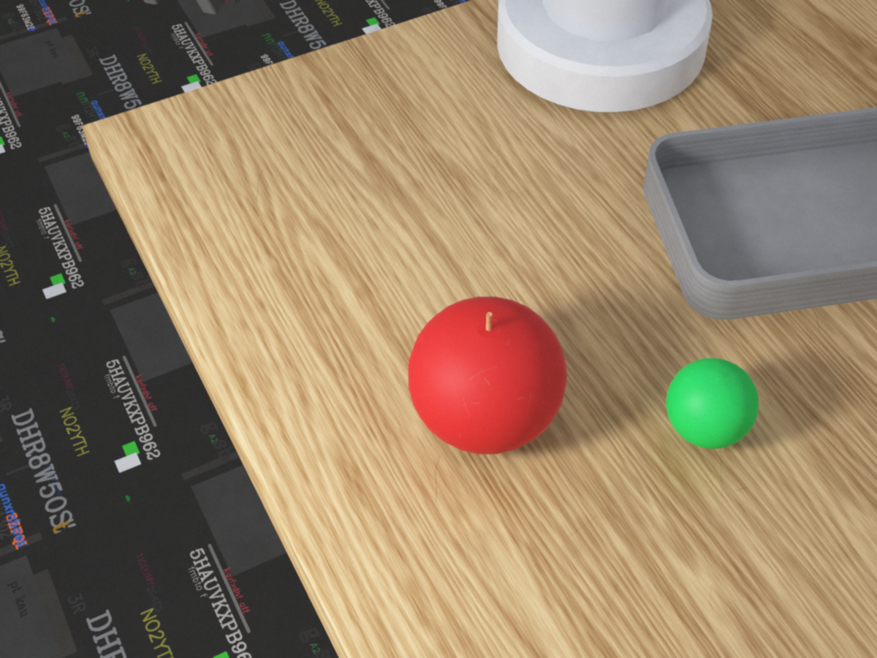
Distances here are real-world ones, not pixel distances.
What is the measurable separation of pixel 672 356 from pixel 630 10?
0.22 metres

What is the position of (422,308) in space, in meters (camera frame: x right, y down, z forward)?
(-0.009, -0.011, 0.666)

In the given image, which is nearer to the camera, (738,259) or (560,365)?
(560,365)

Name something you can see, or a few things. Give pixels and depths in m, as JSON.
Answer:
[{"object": "ball", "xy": [712, 403], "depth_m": 0.579}]

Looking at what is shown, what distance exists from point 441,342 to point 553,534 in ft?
0.34

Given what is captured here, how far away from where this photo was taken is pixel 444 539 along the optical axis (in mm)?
579

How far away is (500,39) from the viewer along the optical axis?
781mm

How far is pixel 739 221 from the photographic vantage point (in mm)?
700

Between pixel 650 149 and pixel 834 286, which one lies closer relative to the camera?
pixel 834 286

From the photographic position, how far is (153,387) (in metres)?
1.76

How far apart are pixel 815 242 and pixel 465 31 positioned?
0.27 metres

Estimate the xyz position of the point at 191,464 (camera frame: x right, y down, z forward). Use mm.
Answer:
(-326, 179, 1677)

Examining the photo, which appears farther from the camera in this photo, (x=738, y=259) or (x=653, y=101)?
(x=653, y=101)

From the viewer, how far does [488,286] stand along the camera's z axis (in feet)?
2.22

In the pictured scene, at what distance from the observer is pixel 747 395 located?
583 mm

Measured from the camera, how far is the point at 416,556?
574 millimetres

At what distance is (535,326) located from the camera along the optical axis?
0.58 m

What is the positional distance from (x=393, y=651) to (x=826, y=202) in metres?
0.35
